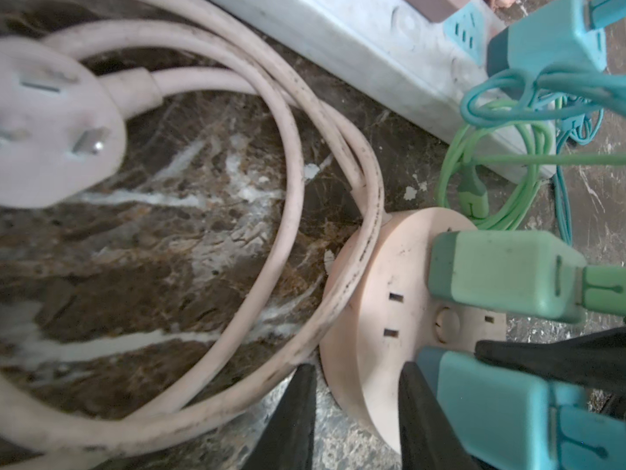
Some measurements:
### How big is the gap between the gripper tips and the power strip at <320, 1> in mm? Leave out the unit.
125

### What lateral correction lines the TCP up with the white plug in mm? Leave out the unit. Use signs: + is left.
72

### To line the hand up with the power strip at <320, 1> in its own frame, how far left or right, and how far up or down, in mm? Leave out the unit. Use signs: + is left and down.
(11, -105)

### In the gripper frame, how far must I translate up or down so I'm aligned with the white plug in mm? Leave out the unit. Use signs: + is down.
-75

